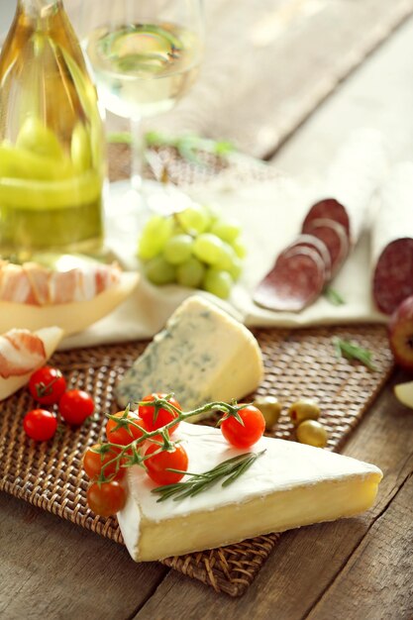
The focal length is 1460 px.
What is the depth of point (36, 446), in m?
1.109
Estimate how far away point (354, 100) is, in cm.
155.6
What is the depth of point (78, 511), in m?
1.052
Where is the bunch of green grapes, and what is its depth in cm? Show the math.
Pixel: (192, 250)
Edge pixels: (139, 242), (243, 258)
Span in pixels = √((243 - 139)² + (258 - 242)²) = 105 px
Real span ≈ 9.0 cm
Distance from the camera = focal length × real span / span in pixels = 1460 × 9.0 / 105 = 125.1 cm
